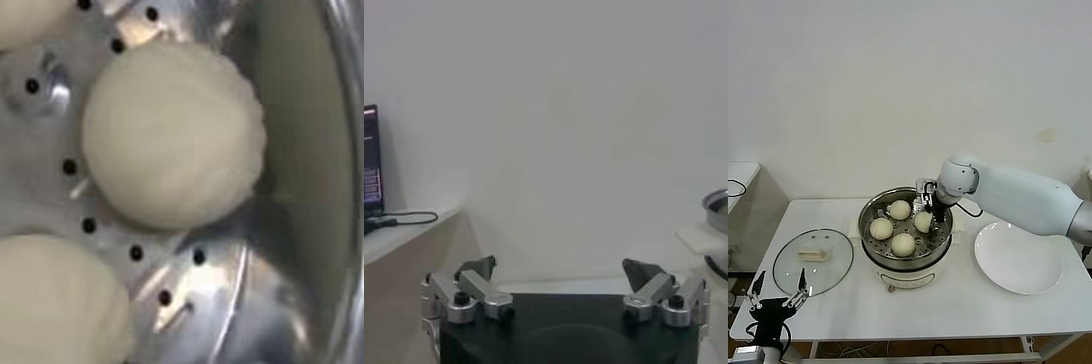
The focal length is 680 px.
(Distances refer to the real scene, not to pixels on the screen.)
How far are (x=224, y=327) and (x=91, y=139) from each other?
0.096 meters

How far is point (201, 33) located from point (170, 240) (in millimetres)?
89

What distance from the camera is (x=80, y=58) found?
10.93 inches

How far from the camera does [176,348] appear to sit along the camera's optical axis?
11.15 inches

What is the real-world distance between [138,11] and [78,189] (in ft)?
0.267

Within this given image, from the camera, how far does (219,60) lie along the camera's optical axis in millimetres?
274

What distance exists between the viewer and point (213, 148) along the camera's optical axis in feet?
0.838

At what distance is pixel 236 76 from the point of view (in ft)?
0.895

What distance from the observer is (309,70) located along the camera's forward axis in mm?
286

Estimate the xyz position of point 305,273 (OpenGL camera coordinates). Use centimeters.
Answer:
(4.5, -3.5, -27.5)

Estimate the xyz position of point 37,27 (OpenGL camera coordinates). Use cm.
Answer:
(-5.2, 5.6, -24.3)

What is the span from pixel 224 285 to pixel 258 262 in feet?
0.054

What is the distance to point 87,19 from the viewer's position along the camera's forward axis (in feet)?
0.924

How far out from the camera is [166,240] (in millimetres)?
284

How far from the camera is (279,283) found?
0.282 meters

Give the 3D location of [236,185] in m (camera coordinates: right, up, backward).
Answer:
(0.018, -0.001, -0.264)

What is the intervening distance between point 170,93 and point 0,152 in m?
0.067
